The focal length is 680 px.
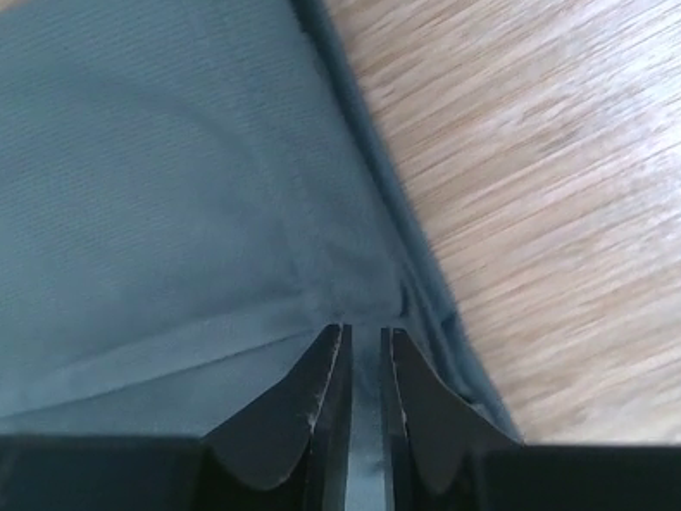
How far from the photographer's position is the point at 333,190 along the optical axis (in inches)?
6.35

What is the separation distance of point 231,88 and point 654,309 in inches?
4.53

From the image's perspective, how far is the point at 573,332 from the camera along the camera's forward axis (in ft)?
0.56

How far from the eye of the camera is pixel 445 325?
6.76 inches

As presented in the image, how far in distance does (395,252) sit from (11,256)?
10.5 centimetres

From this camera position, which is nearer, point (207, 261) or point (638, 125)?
point (638, 125)

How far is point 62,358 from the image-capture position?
0.653 feet

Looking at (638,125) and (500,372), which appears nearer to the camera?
(638,125)

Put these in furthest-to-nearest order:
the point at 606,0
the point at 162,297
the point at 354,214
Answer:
the point at 162,297, the point at 354,214, the point at 606,0

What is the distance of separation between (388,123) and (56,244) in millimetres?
94

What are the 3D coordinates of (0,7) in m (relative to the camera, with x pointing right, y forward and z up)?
(-0.080, 0.162, 0.058)

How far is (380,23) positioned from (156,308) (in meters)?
0.10

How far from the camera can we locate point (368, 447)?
188 mm

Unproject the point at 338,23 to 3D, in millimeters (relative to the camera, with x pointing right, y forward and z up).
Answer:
(0, 150, 51)

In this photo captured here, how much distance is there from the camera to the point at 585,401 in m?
0.18

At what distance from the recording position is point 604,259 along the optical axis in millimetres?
161

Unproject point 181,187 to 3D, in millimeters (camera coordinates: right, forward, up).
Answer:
(-39, 169, 17)

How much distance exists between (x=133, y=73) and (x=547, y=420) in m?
0.14

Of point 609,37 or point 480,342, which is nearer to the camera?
point 609,37

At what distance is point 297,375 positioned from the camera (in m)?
0.11

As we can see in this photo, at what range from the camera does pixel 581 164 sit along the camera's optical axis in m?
0.15

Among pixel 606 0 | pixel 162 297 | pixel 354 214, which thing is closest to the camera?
pixel 606 0
